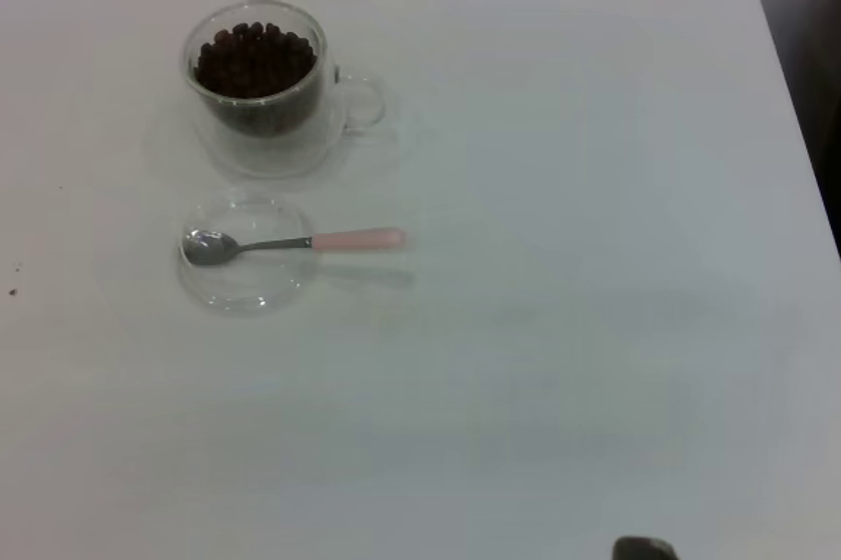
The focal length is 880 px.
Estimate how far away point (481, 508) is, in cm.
48.0
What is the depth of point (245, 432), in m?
0.500
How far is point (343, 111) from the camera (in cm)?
61.3
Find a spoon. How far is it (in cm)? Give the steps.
Pixel: (206, 248)
Edges: (182, 248), (400, 246)
Apparent size = √((400 − 182)² + (248 − 246)²) = 218 px
Actual size ≈ 13.5 cm
Depth = focal length × actual size / apparent size = 880 × 13.5 / 218 = 54.5 cm
